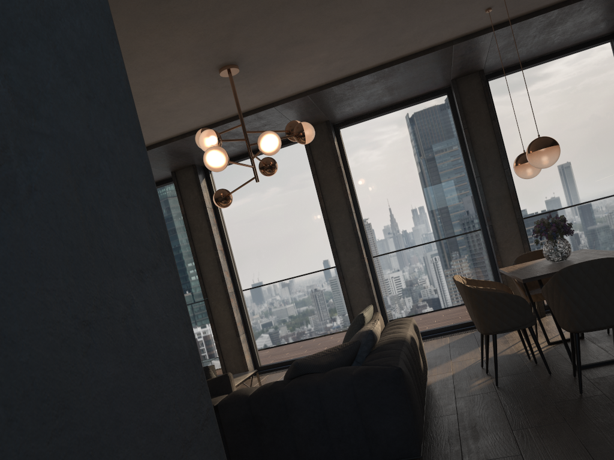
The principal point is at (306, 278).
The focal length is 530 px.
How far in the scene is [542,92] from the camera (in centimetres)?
637

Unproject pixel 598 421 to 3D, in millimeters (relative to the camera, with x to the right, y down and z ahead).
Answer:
(1597, 788, 2905)

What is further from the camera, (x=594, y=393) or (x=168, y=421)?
(x=594, y=393)

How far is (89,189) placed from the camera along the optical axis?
0.61 meters

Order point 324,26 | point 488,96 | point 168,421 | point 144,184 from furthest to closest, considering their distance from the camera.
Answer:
point 488,96, point 324,26, point 144,184, point 168,421

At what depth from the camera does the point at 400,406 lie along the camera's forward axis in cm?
286

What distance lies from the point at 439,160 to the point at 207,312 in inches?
145

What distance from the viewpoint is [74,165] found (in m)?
0.59

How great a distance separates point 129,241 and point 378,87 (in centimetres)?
572

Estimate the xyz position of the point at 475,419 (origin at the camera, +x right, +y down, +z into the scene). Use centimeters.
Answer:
(109, 91, 343)

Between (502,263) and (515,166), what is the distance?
1.93 metres

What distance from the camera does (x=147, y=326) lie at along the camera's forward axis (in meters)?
0.66

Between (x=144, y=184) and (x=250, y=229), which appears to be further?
(x=250, y=229)

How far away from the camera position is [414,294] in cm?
689

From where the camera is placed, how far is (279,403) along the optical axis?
3033mm

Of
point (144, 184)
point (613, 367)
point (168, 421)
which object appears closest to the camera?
point (168, 421)

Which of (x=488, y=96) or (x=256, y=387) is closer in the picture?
(x=256, y=387)

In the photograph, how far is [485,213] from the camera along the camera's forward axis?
249 inches

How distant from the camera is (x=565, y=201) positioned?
6390 millimetres

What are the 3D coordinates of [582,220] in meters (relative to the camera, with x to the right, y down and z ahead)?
(3.31, -0.69, 6.36)

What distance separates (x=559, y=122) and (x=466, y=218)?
5.07ft

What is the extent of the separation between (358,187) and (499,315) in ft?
11.3

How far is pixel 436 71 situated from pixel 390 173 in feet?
4.61
